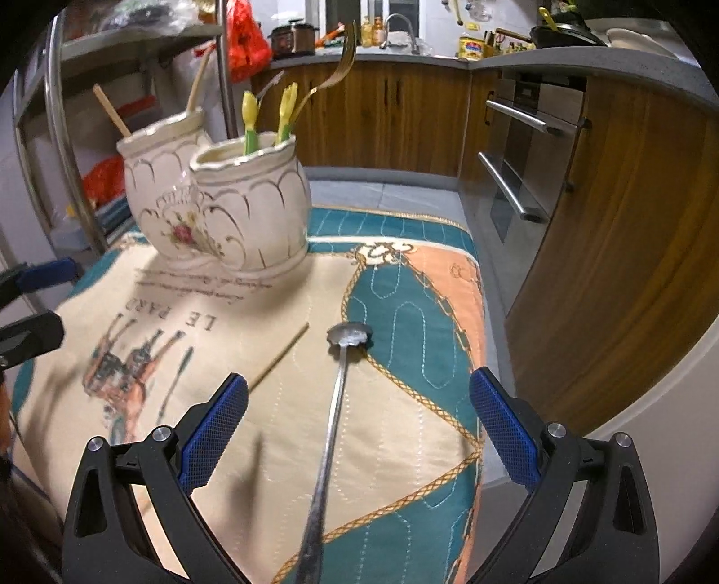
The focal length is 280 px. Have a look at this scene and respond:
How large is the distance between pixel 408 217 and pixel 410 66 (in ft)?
4.31

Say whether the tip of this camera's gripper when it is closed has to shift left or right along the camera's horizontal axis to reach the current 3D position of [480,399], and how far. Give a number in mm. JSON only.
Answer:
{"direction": "right", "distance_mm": 47}

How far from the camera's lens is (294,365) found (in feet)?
0.51

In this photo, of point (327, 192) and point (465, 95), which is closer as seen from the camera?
point (465, 95)

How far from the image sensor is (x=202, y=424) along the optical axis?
0.07m

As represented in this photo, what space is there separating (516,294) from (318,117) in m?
1.34

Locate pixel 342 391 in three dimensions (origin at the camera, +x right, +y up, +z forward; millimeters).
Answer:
(-10, -51, 143)

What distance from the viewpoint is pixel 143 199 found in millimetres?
155

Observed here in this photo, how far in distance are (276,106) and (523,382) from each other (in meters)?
1.69

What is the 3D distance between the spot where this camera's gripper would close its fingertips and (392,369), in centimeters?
2.8

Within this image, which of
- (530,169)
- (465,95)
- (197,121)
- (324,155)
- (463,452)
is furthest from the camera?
(324,155)

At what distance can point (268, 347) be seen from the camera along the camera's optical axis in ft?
0.54

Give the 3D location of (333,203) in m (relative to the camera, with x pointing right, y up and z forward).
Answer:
(-0.141, 0.486, 1.375)

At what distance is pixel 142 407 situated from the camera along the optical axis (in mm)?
125

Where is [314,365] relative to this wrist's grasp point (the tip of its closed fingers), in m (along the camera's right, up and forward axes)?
(-0.028, -0.003, 0.026)

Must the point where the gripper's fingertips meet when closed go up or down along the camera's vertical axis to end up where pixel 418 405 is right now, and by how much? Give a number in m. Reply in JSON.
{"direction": "down", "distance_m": 0.020}

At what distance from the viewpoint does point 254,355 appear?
0.521ft

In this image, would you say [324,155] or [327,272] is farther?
[324,155]

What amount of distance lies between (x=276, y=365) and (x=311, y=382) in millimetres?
25

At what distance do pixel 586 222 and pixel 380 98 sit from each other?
125.8cm

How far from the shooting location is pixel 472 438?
121mm

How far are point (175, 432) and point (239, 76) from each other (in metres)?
1.48

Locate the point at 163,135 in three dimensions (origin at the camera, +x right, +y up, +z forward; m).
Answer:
(-0.143, 0.117, 0.136)

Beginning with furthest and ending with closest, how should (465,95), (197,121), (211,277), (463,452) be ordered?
1. (465,95)
2. (211,277)
3. (197,121)
4. (463,452)

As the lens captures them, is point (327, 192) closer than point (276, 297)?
No

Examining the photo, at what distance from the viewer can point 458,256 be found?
8.68 inches

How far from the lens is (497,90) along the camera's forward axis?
680 mm
